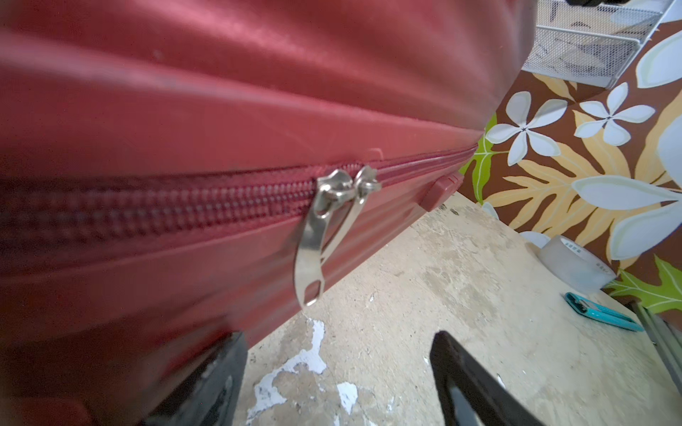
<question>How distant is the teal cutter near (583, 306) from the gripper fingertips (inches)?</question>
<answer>17.2 inches</answer>
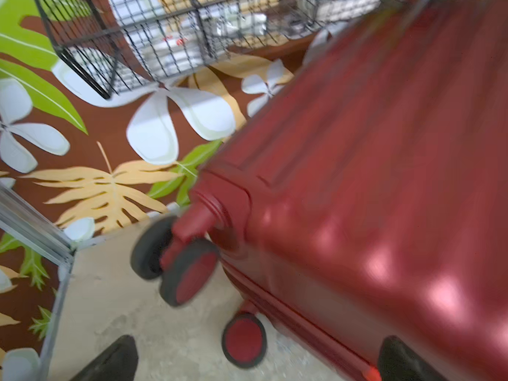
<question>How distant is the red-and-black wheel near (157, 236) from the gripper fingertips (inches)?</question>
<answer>4.7 inches</answer>
